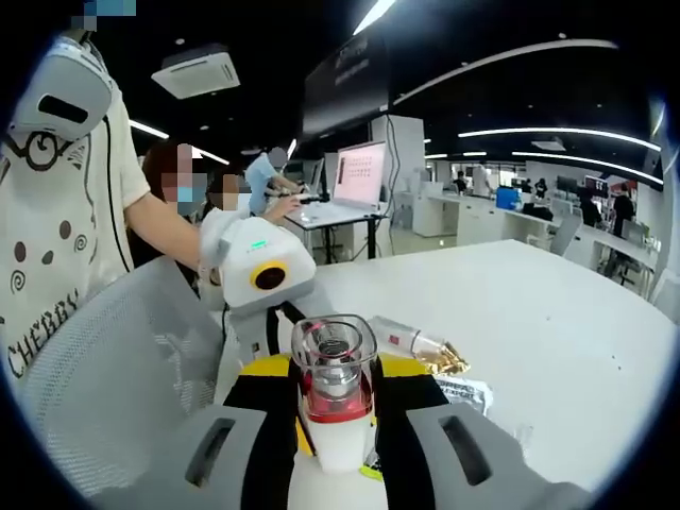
(1) Relative to the camera, is the gold sachet seen at (430, 351) nearer than the surface at (407, 260)?
1. Yes
2. No
Solution: 1
(2) Roughly how far is the surface at (472, 190) from the surface at (408, 235) in the actual scene?
1. 5.7 feet
2. 1.8 feet
3. 3.2 feet
4. 1.0 feet
Solution: 1
(3) Can you tell how far the surface at (408, 235) is from the camera?
1. 5.9 feet
2. 1.3 feet
3. 2.7 feet
4. 12.6 feet
Solution: 4
(4) What's the z-distance of the surface at (472, 190) from the camera?
1. 12.4 feet
2. 4.0 feet
3. 7.1 feet
Solution: 1
(5) From this vantage point, how far off is the surface at (286, 321)?
1. 0.7 feet
2. 2.3 feet
3. 1.3 feet
Solution: 3
(6) Is distance camera to the surface at (377, 165) smaller than 5.5 feet?
1. No
2. Yes
Solution: 2
